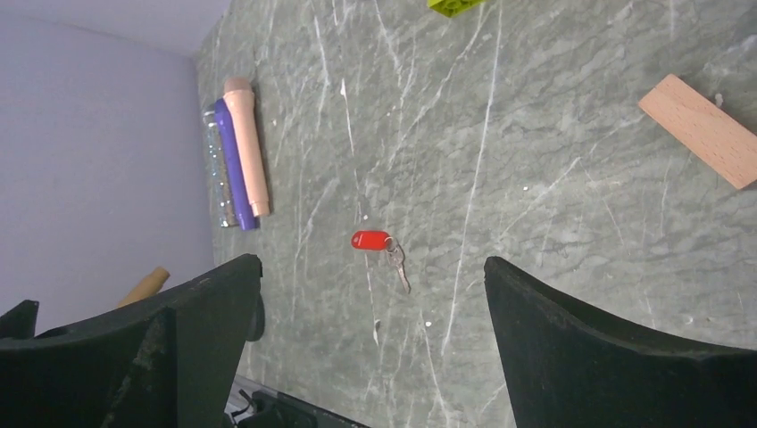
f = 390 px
tcp to the red tag along the approach axis, how far
17.6 centimeters
tcp to the key located at column 395, row 254 along the approach axis, how far
15.8 centimeters
tcp to the wooden block located at column 721, row 142 along the approach axis, how far
8.8 centimeters
how much left or right till im lined up with the key located at column 395, row 254
1.7 centimeters to the right
